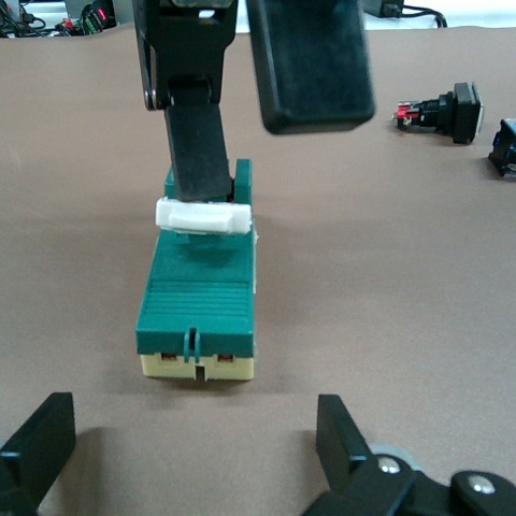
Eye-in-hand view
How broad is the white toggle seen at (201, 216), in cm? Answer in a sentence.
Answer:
The breadth of the white toggle seen at (201, 216) is about 1.3 cm.
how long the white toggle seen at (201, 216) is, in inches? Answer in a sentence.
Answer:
Along its longest axis, the white toggle seen at (201, 216) measures 1.5 in.
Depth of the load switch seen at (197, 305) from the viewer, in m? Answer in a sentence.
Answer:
The load switch seen at (197, 305) is at a depth of 0.157 m.
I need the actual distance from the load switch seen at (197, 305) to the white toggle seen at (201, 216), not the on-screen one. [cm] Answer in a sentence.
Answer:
The segment joining the load switch seen at (197, 305) and the white toggle seen at (201, 216) has a length of 3.6 cm.
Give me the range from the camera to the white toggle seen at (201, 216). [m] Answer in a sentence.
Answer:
The camera is separated from the white toggle seen at (201, 216) by 0.167 m.
